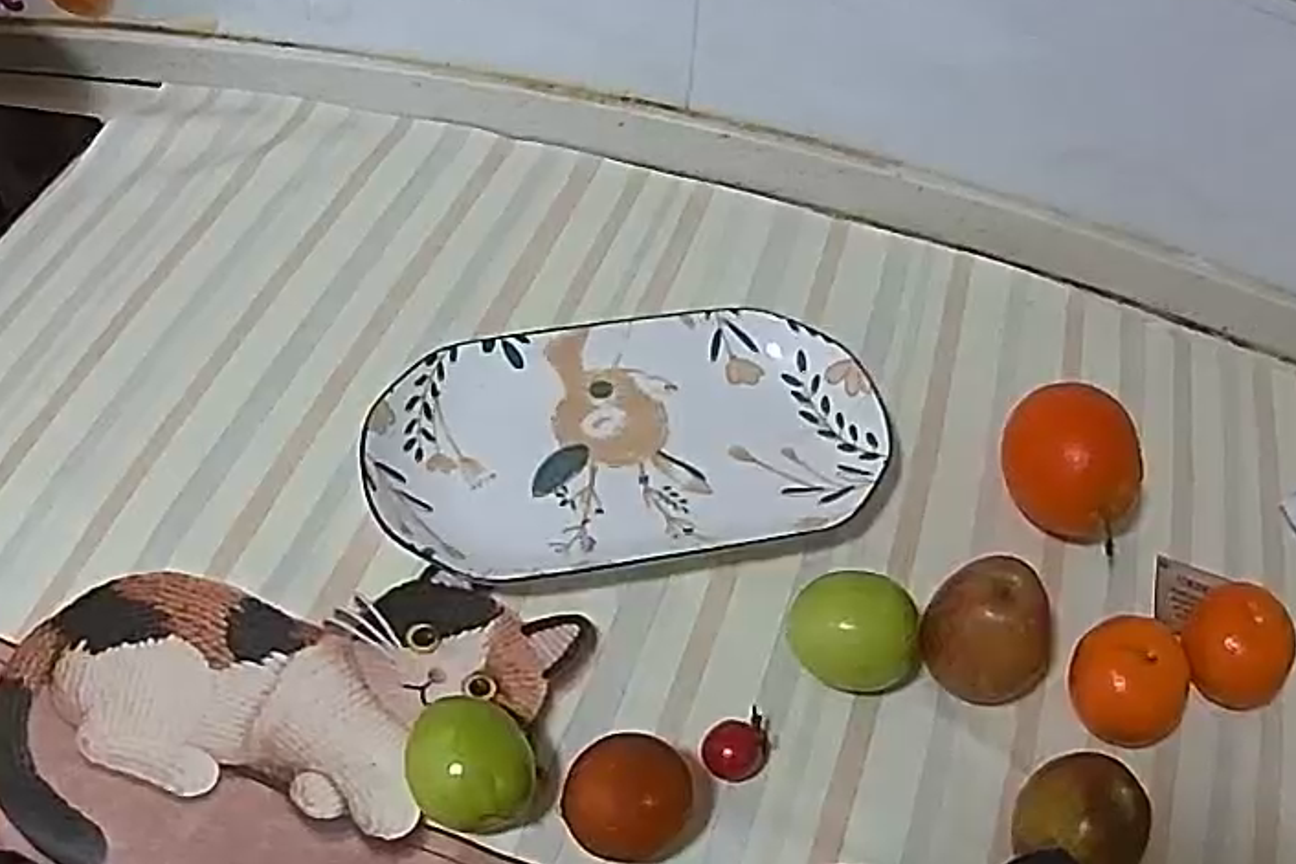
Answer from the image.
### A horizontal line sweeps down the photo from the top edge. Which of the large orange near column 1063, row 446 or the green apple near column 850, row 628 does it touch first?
the large orange

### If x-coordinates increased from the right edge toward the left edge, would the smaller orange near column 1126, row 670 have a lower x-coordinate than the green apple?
yes

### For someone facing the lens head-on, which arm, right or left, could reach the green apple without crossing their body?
left

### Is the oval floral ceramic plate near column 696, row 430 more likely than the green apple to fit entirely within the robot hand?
no

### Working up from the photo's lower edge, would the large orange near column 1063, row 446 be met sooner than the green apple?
no

